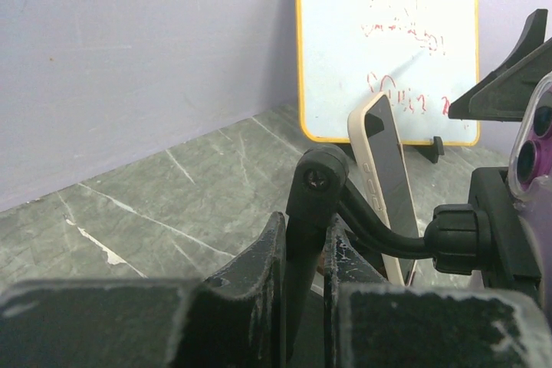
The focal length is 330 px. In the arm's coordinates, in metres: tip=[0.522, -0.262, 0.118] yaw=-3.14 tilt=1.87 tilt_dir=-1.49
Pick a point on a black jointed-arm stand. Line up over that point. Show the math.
Black jointed-arm stand: at (368, 230)
Going straight down, the gripper lands at: (310, 224)
Offset right in the picture ≈ 0.019 m
Offset up in the picture ≈ -0.019 m
Picture right, in the arm's axes = (cos(yaw), sin(yaw)) = (cos(-3.14), sin(-3.14)) = (-1.000, -0.002)
Picture up, in the arm's axes = (-sin(yaw), cos(yaw)) = (0.002, -1.000)
Move = offset right * picture right + offset up * picture up = 0.019 * (-1.000, -0.002) + (-0.019) * (0.002, -1.000) = (-0.019, 0.019) m
New position = tip + move = (0.522, -0.262) + (-0.019, 0.019) = (0.503, -0.243) m
Distance to move = sqrt((-0.019)^2 + 0.019^2) = 0.027 m
Lined up to begin with (within 0.02 m)? 0.027 >= 0.02, so no
